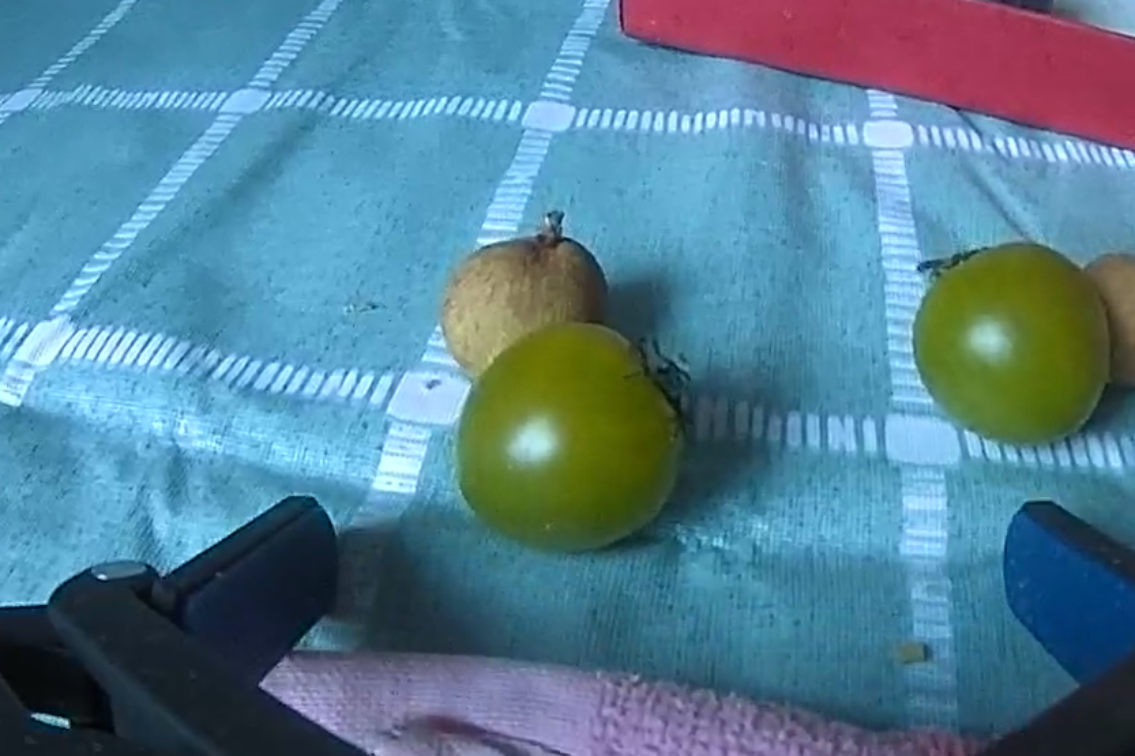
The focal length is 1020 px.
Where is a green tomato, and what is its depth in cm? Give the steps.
Location: (568, 437)
Endpoints: (504, 349), (622, 537)
Size in pixels = sqrt((622 - 504)^2 + (537 - 349)^2) = 222 px
Actual size: about 3.3 cm
Depth = focal length * actual size / size in pixels = 1020 * 3.3 / 222 = 15.2 cm
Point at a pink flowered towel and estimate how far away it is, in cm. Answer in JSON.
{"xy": [417, 714], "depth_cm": 12.2}
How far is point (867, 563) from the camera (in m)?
0.154
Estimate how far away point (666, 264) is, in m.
0.216
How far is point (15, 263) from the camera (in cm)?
21.0
